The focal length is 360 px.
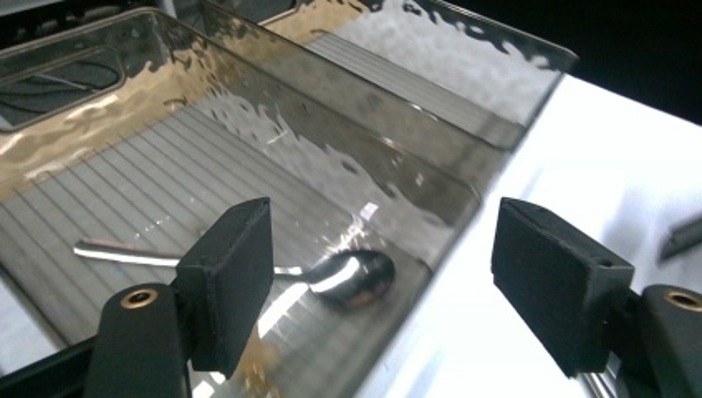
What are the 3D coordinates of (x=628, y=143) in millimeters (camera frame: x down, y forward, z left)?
(-52, 337, -265)

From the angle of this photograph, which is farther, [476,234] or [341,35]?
[341,35]

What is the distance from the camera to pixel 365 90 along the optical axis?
0.222 meters

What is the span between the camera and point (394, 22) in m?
0.345

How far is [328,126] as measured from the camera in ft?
0.682

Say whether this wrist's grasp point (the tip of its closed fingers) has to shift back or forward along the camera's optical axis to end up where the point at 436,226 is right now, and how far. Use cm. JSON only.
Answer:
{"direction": "forward", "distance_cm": 8.4}

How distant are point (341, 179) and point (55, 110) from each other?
0.194m

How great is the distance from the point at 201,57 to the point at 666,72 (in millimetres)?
589

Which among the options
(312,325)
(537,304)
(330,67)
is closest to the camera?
(537,304)

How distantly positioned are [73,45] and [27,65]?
0.091ft

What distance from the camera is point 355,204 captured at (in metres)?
0.236

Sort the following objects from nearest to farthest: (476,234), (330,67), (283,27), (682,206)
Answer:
(330,67) → (476,234) → (682,206) → (283,27)

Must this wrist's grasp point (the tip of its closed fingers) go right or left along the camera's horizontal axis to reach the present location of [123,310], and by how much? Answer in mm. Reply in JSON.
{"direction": "left", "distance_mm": 49}

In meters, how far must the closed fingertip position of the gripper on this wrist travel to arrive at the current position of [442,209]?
0.082

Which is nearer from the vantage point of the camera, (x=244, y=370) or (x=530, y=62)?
(x=244, y=370)

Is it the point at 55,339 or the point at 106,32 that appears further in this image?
the point at 106,32

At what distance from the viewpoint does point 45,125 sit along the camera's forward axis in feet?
0.762

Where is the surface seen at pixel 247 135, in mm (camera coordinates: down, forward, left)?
(-48, 272, 77)

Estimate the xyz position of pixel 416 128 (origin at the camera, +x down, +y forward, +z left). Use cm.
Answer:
(-4.1, 21.3, -4.0)

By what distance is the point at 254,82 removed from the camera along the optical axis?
227 millimetres

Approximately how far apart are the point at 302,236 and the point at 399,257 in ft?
0.209

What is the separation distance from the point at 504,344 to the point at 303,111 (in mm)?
177

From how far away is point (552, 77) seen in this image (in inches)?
11.56

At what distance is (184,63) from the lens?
269 mm

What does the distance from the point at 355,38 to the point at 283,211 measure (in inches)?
9.22

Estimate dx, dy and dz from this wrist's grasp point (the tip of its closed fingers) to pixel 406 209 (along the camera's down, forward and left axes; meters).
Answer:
(0.000, 0.091, -0.022)

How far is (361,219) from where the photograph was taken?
0.787 feet
